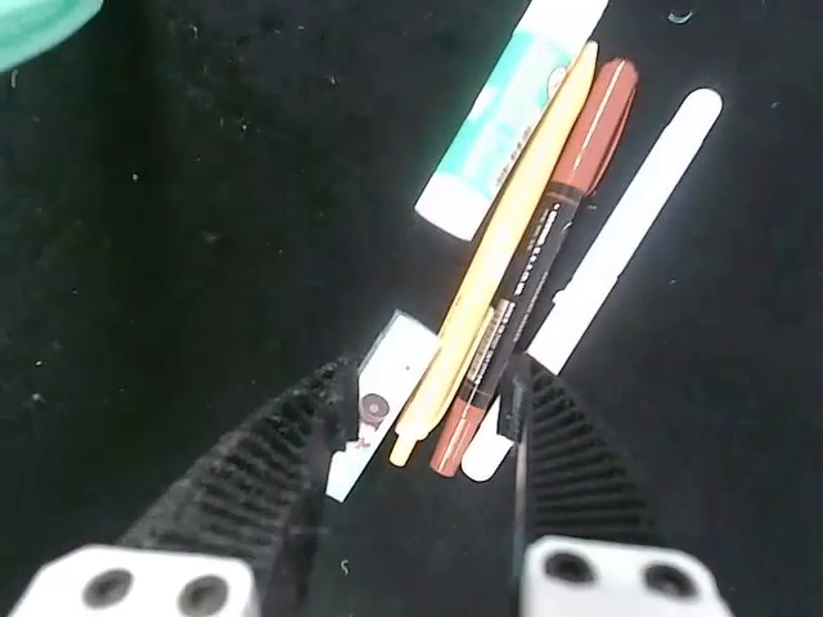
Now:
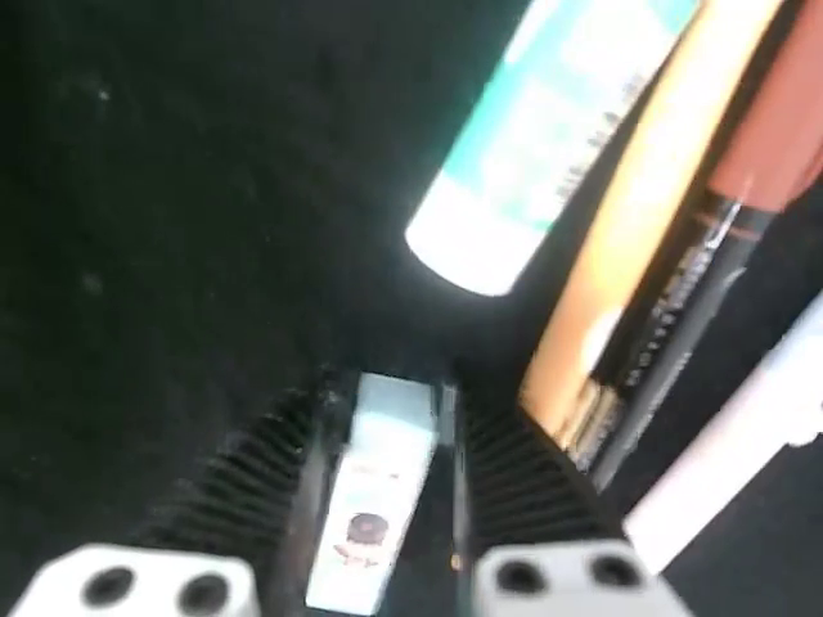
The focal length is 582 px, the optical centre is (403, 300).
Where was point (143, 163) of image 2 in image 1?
[257, 169]
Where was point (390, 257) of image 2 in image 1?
[392, 230]
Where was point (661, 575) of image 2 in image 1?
hidden
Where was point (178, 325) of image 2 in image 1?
[255, 276]
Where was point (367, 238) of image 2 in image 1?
[380, 217]
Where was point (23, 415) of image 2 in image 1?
[123, 352]
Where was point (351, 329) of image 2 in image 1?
[366, 279]
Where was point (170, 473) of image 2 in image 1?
[223, 403]
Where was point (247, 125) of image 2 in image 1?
[320, 150]
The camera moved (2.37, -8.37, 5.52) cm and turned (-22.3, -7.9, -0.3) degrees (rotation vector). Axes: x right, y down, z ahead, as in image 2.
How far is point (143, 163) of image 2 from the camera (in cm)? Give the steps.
Match in image 1: (257, 169)
Lens distortion: small
Without the rotation = (257, 169) rotated by (22.3, 7.9, 0.3) degrees = (323, -100)
Disparity in y = -100 - 163 = -263 px
Pixels from centre = -100 - 300 = -400 px
Depth = (focal length * move down - pixels from centre * move ahead) / disparity = (582 * (-8.37) - (-400) * 5.52) / (-263) = (-4871.34 - (-2208)) / (-263) = -2663.34 / (-263) = 10.1 cm
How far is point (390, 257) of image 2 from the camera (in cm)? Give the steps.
Match in image 1: (392, 230)
Lens distortion: small
Without the rotation = (392, 230) rotated by (22.3, 7.9, 0.3) degrees = (479, -27)
Disparity in y = -27 - 257 = -284 px
Pixels from centre = -27 - 300 = -327 px
Depth = (focal length * move down - pixels from centre * move ahead) / disparity = (582 * (-8.37) - (-327) * 5.52) / (-284) = (-4871.34 - (-1805.04)) / (-284) = -3066.3 / (-284) = 10.8 cm
